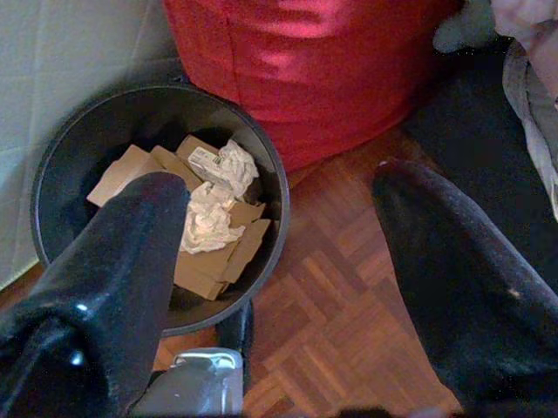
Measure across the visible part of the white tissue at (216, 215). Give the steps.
True span ≈ 9.8 cm
Opposite edges: (210, 250), (221, 187)
Apparent span = √((221 - 210)² + (250 - 187)²) = 64 px
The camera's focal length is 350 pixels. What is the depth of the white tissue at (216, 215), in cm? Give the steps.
Depth = focal length × true span / apparent span = 350 × 9.8 / 64 = 53.6 cm
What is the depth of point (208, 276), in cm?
49.1
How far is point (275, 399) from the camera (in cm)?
60.5
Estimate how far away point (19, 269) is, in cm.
62.8
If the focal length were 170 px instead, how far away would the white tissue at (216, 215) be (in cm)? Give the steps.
Depth = focal length × true span / apparent span = 170 × 9.8 / 64 = 26.0 cm
